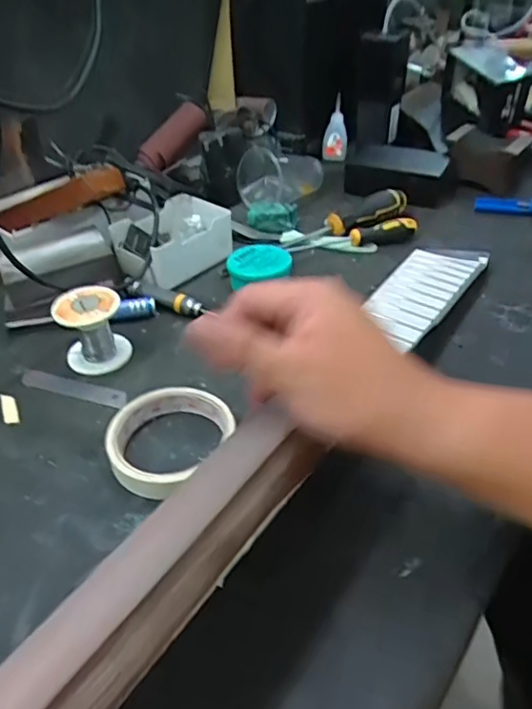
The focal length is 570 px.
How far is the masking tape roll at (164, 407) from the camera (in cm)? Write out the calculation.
Opposite edges: (122, 487), (214, 395)
Actual size ≈ 9.4 cm
Apparent size = √((214 − 122)² + (487 − 395)²) = 130 px
Depth = focal length × actual size ÷ apparent size = 570 × 9.4 ÷ 130 = 41.2 cm
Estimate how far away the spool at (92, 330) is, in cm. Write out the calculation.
Opposite edges: (78, 287), (108, 373)
Actual size ≈ 7.8 cm
Apparent size = √((108 − 78)² + (373 − 287)²) = 91 px
Depth = focal length × actual size ÷ apparent size = 570 × 7.8 ÷ 91 = 48.9 cm
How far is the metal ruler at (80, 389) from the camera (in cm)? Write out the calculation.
Opposite edges: (22, 375), (126, 401)
Actual size ≈ 8.9 cm
Apparent size = √((126 − 22)² + (401 − 375)²) = 107 px
Depth = focal length × actual size ÷ apparent size = 570 × 8.9 ÷ 107 = 47.4 cm
